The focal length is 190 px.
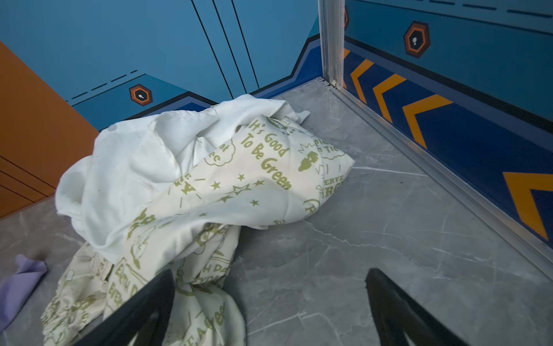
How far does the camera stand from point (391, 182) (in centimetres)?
27.1

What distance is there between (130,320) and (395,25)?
43.4 centimetres

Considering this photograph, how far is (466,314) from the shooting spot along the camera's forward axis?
175 mm

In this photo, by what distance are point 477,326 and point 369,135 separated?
24.6 centimetres

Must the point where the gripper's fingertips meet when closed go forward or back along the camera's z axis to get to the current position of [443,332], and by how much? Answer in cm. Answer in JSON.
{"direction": "back", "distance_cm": 3.6}

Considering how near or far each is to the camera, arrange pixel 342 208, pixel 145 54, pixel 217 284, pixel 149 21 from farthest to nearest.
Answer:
1. pixel 145 54
2. pixel 149 21
3. pixel 342 208
4. pixel 217 284

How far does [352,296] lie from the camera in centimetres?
20.4

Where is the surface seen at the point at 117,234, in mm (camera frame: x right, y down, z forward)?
(-163, 66, 206)

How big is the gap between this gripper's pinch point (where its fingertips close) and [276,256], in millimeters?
166

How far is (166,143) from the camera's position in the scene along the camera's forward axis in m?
0.22

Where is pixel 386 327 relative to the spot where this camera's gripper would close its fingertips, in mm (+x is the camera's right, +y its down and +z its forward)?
(49, 11, -14)

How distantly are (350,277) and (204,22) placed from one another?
1.584 ft

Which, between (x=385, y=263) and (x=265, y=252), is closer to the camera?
(x=385, y=263)

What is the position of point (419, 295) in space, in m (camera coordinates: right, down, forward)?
(0.147, 0.118, 0.191)

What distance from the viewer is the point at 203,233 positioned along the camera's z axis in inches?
6.43

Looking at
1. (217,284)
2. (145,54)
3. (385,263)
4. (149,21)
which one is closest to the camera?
(385,263)

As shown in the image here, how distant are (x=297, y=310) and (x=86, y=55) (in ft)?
1.77

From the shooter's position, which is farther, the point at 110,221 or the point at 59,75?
the point at 59,75

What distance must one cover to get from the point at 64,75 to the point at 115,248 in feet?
1.27

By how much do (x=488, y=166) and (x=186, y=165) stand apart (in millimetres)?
387

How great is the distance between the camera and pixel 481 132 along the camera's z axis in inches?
9.77

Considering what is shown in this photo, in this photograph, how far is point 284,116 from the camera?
29.7 cm

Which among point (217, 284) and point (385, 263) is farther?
point (217, 284)

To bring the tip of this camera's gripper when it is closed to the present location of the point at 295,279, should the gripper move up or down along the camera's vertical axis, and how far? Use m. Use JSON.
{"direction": "down", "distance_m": 0.072}

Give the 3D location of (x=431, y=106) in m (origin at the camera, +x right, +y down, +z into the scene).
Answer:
(0.250, -0.089, 0.300)

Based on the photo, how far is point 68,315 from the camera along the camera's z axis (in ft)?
0.82

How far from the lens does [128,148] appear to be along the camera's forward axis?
26.1 centimetres
